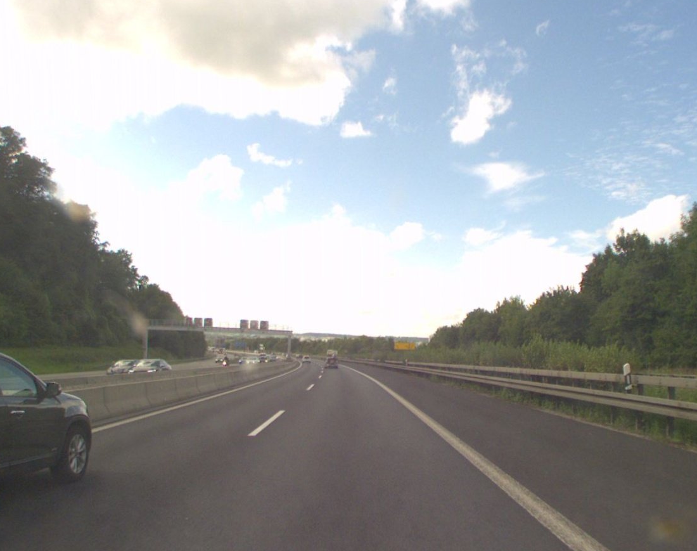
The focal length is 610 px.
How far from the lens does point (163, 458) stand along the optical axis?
917cm

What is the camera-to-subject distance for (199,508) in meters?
6.02

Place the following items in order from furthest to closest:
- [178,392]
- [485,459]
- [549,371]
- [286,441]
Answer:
[178,392], [549,371], [286,441], [485,459]

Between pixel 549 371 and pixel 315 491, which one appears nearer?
pixel 315 491

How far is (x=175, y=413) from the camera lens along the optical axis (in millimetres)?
17240

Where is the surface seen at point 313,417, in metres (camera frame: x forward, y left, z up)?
(15.63, 0.90, -3.68)

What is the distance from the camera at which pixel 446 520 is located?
5.45 metres

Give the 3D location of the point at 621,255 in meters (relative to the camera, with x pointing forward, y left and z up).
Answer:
(78.36, -34.43, 2.11)

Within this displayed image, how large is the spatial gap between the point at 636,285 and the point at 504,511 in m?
53.7

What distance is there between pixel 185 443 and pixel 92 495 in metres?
4.25

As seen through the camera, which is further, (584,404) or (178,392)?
(178,392)

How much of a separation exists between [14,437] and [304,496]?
314cm

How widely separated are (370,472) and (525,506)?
239 centimetres

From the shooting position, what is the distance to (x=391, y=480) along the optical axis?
728cm

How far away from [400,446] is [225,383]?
2408cm

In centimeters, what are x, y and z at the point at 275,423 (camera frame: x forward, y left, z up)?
(1434, 175, -351)

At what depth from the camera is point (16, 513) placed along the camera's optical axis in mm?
5949

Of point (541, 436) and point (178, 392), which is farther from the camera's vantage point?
point (178, 392)

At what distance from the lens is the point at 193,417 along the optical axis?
16.0 metres

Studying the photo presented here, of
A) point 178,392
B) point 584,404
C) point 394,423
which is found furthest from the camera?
point 178,392

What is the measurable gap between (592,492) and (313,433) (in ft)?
21.7

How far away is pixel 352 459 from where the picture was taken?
29.2ft

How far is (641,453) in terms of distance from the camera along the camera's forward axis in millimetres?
9248
